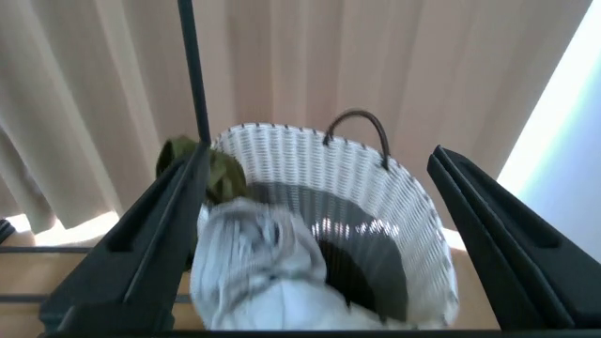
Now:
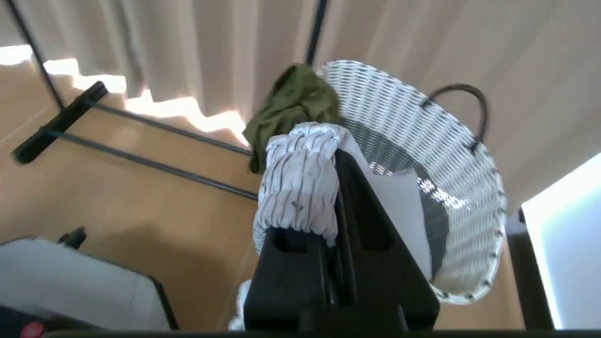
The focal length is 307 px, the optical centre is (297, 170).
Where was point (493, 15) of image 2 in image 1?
[370, 50]
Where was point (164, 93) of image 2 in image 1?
[78, 216]
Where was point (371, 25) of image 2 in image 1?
[265, 89]
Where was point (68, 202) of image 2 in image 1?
out of view
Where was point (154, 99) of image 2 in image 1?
[66, 226]
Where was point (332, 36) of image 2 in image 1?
[233, 108]
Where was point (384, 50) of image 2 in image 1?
[287, 107]
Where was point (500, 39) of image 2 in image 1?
[387, 69]
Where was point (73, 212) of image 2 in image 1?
out of view
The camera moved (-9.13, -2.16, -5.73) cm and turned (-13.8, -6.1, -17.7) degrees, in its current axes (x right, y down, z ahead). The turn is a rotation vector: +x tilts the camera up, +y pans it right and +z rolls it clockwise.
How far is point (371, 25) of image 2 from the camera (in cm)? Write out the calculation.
Match in image 1: (265, 89)
Lens distortion: small
With the camera's turn undone = (265, 89) rotated by (13.8, 6.1, 17.7) degrees = (337, 3)
Parallax in x = 337 - 371 = -34 px
Pixels from centre = 337 - 297 = 40 px
Depth = (focal length * move right - pixels from centre * move ahead) / parallax = (307 * (-9.13) - 40 * (-5.73)) / (-34) = (-2802.91 - (-229.2)) / (-34) = -2573.71 / (-34) = 75.7 cm
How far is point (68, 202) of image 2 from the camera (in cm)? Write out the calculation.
Match in image 1: out of view, so can't triangulate
Depth ~ 79.0 cm
